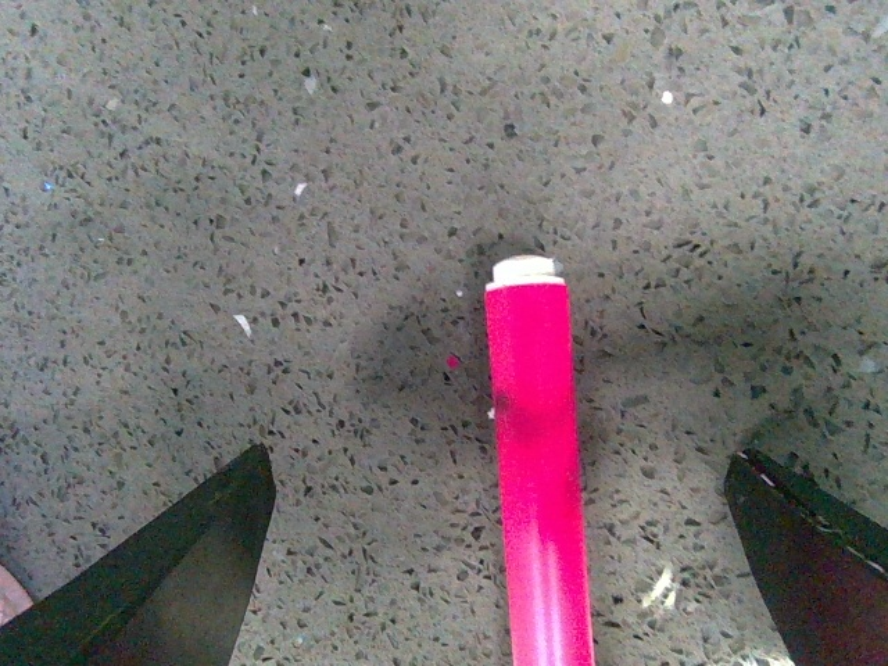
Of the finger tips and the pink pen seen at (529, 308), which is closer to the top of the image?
the pink pen seen at (529, 308)
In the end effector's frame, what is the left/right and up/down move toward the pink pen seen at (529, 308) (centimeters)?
0.7 to the right, 2.5 up
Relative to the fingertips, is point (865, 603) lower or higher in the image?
lower
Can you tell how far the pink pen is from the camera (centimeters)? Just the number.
10.0
